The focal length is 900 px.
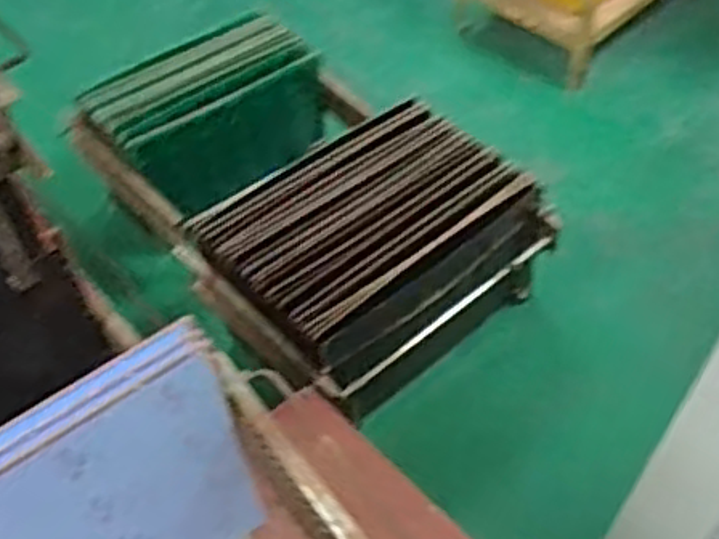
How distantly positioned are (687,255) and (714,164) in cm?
31.5

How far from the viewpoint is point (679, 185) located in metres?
2.049

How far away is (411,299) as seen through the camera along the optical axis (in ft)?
4.978

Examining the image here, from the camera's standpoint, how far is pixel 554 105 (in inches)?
89.46

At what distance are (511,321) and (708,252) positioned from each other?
47.3 cm

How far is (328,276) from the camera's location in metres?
1.496

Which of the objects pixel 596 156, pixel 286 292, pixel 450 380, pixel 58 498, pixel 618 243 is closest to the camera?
pixel 58 498

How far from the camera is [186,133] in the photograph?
179.1 cm

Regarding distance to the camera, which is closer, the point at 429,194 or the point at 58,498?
the point at 58,498

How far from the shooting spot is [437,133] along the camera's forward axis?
1710 mm

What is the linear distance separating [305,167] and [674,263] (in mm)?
827

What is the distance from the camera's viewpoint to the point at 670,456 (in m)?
1.152

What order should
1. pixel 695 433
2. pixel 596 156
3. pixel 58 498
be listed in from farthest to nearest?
pixel 596 156
pixel 695 433
pixel 58 498

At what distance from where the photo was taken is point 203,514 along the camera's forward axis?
88.3cm

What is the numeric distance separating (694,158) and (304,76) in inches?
37.12

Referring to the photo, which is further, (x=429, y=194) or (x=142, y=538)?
(x=429, y=194)

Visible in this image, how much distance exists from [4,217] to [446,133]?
3.430ft

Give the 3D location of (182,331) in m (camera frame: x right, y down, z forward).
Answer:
(-0.139, 0.049, 0.736)

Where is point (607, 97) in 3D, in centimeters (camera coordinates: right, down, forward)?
(64.6, -45.1, 227.8)

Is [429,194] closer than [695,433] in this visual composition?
No

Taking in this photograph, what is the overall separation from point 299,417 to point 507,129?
1.436 m

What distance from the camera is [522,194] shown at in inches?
62.96

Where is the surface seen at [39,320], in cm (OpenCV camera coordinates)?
(-32.2, 5.1, 96.2)
